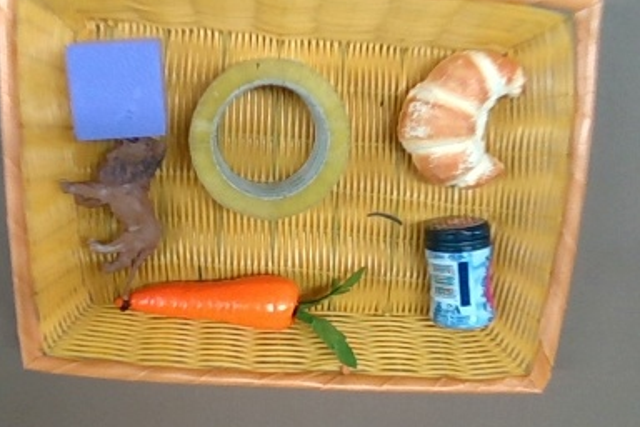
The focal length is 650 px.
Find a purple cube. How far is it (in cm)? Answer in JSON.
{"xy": [112, 74], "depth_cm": 41.2}
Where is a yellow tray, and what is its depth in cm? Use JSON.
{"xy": [370, 32], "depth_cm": 46.3}
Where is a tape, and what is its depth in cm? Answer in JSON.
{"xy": [264, 199], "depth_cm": 45.5}
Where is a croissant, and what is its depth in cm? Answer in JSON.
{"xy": [445, 110], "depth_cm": 44.3}
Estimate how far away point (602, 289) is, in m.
0.531
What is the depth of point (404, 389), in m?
0.479
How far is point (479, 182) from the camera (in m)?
0.473
